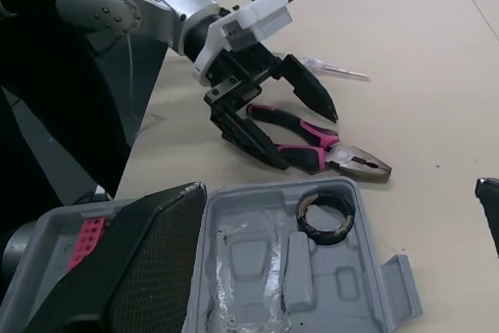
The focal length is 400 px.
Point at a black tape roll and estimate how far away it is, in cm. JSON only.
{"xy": [327, 199], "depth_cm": 31.3}
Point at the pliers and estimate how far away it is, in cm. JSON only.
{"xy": [327, 153], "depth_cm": 34.6}
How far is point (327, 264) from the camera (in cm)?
27.9
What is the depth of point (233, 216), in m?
0.309
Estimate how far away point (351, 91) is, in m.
0.419
